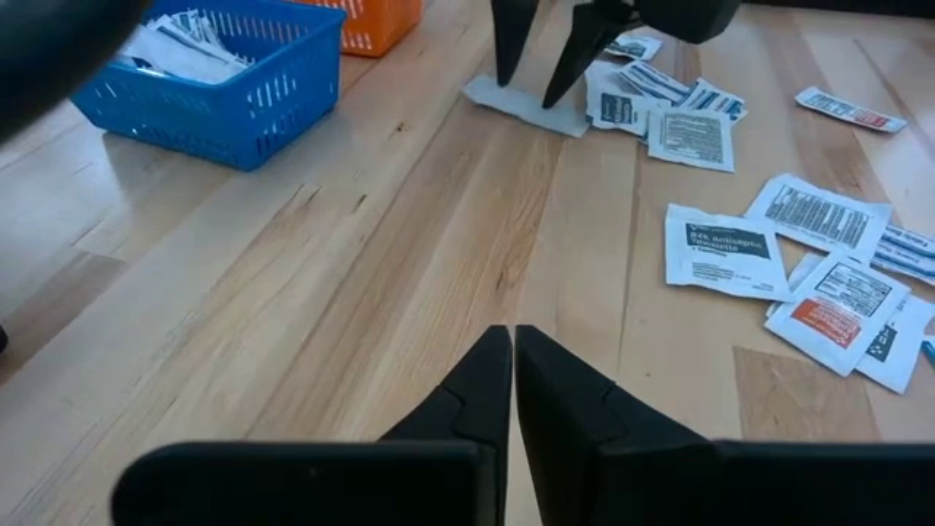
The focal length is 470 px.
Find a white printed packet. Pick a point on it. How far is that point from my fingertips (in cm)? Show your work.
Where the fingertips would meet: at (514, 350), depth ≈ 11.0 cm
White printed packet: at (722, 247), depth ≈ 22.8 cm
Ahead = object depth - fingertip depth = 22.8 - 11.0 = 11.8 cm
Right of the fingertips ≈ 11.2 cm
Down from the fingertips ≈ -2.9 cm
Distance = √(ahead² + right² + down²) = √(11.8² + 11.2² + (-2.9)²) = 16.5 cm
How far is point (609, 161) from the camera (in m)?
0.282
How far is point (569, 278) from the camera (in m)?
0.217
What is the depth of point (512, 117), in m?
0.319
